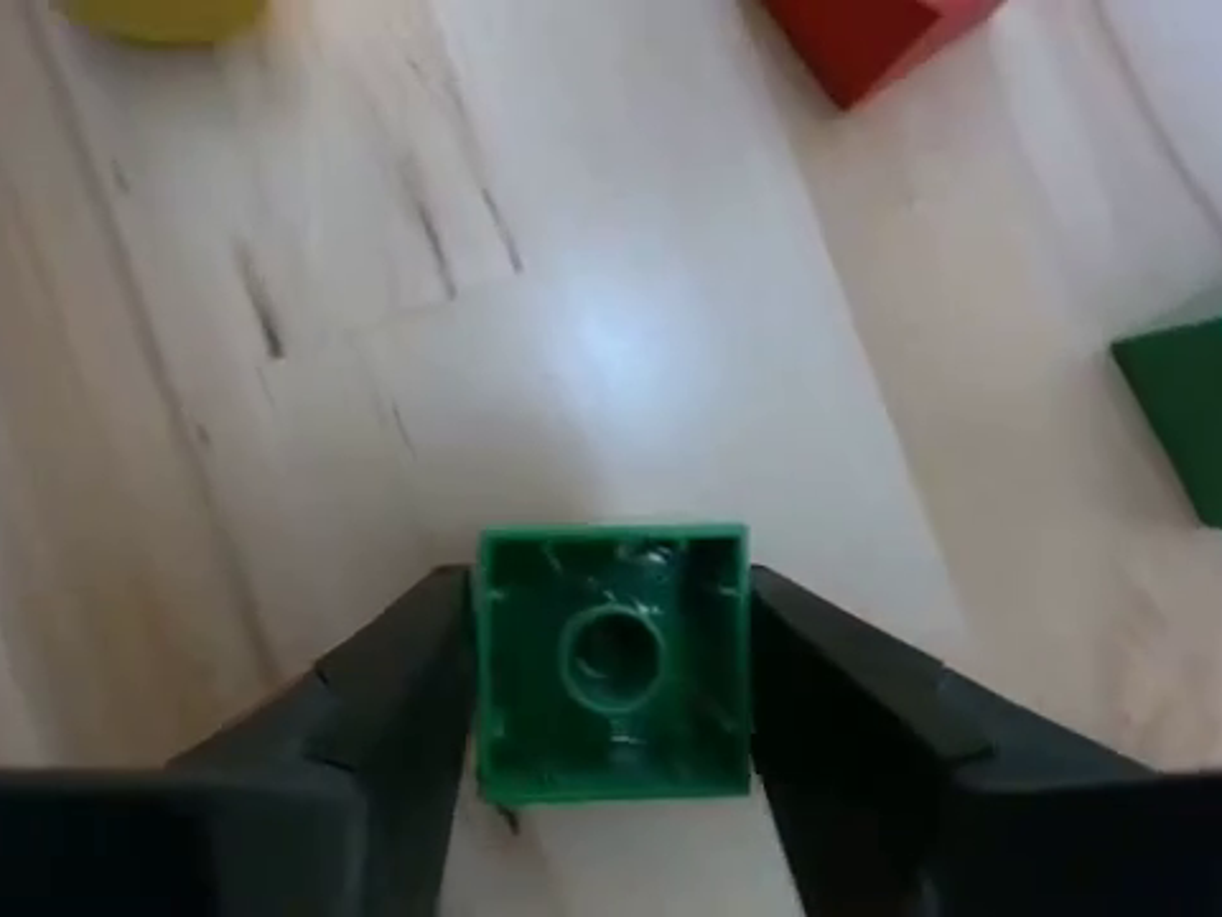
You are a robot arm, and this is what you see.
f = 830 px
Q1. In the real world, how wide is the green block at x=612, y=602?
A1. 0.030 m

